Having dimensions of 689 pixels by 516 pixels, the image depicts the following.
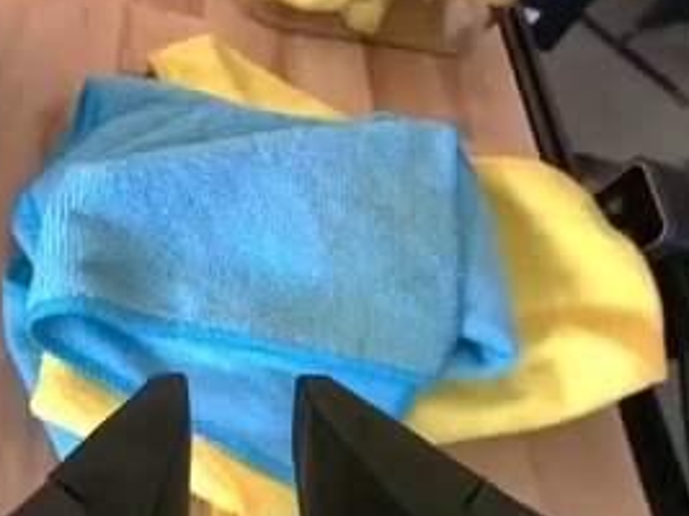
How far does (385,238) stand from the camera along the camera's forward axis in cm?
30.2

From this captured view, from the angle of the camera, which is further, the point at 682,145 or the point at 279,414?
the point at 682,145

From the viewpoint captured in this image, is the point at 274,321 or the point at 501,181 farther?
the point at 501,181

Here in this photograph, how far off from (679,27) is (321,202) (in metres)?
2.440

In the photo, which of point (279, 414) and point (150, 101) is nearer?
point (279, 414)

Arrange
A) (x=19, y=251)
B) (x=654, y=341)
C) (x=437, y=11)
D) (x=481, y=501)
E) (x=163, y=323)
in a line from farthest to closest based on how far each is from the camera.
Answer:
(x=437, y=11), (x=654, y=341), (x=19, y=251), (x=163, y=323), (x=481, y=501)

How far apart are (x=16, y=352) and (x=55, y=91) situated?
137mm

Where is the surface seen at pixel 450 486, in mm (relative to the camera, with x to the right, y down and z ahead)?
(9, 20, 77)

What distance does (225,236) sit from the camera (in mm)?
280

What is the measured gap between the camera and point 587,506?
35.1 centimetres

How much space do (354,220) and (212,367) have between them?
0.073 meters

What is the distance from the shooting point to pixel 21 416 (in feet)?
0.892

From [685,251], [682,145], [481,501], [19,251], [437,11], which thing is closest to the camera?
[481,501]

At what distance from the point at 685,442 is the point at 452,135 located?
0.546ft

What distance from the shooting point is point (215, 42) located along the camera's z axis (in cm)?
36.8

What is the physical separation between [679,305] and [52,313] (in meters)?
0.266

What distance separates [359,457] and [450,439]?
254 mm

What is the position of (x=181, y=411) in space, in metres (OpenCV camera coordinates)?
(-0.018, 0.017, 0.093)

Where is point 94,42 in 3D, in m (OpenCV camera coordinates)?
(-0.119, -0.103, 0.387)

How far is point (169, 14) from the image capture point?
42.0 centimetres

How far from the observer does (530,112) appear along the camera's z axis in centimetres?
49.1

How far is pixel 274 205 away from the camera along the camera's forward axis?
0.950 ft

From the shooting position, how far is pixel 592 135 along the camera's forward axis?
203.3 cm
